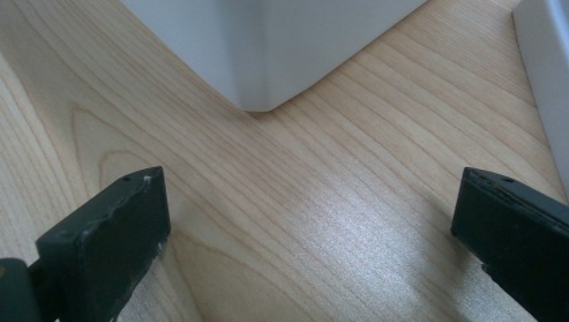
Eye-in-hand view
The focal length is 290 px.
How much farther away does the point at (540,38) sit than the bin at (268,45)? 38mm.
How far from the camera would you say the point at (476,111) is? 118mm.
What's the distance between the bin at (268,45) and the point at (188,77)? 56mm.
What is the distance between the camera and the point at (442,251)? 94mm.
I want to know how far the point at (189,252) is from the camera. 94mm.
